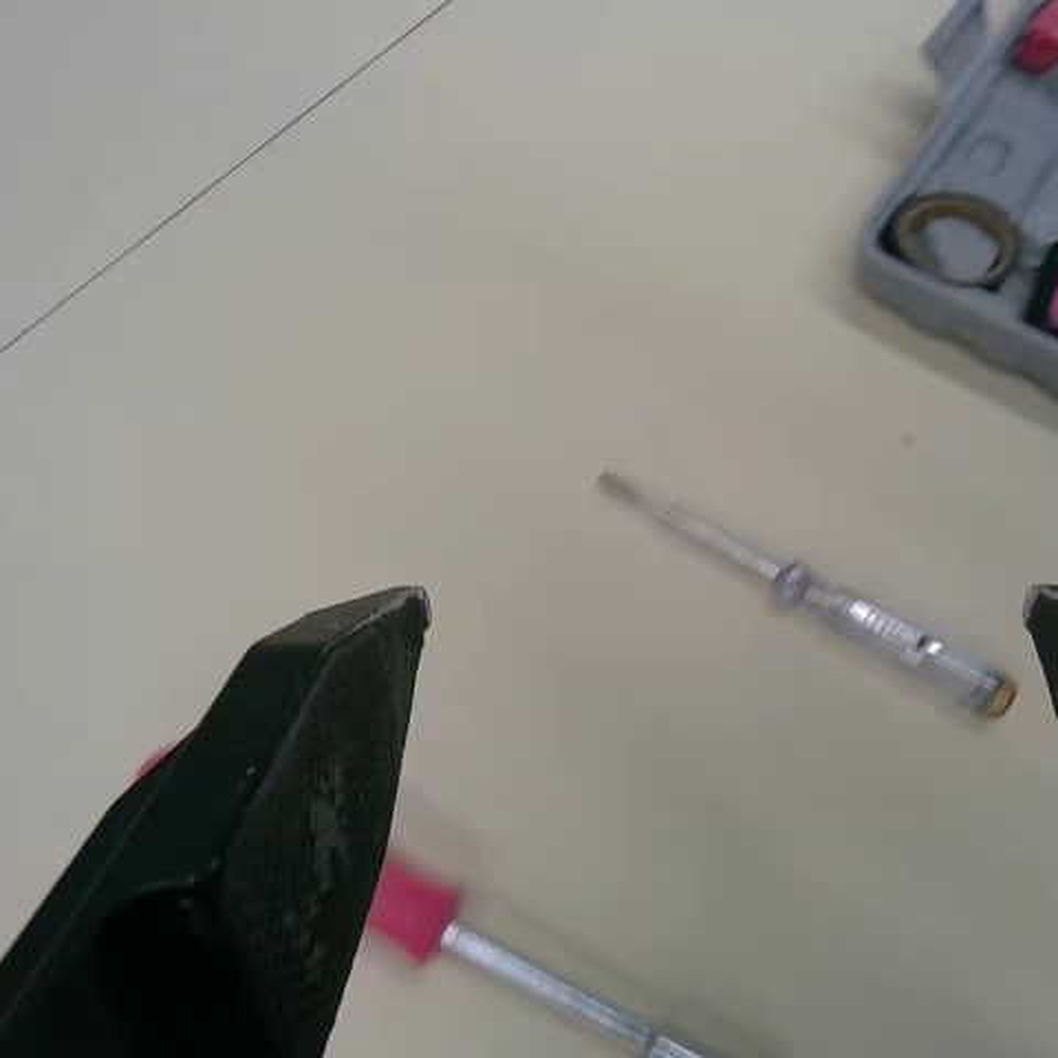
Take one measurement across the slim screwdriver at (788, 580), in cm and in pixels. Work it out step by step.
True size ≈ 13.4 cm
Opposite edges: (600, 476), (1010, 704)
Size in pixels = √((1010 − 600)² + (704 − 476)²) = 469 px
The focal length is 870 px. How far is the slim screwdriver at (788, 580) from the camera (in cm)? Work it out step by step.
Depth = focal length × true size / size in pixels = 870 × 13.4 / 469 = 24.9 cm
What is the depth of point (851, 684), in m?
0.242
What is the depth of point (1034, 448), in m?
0.275
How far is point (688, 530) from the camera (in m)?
0.260
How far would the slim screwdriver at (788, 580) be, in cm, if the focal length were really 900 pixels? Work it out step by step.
Depth = focal length × true size / size in pixels = 900 × 13.4 / 469 = 25.7 cm
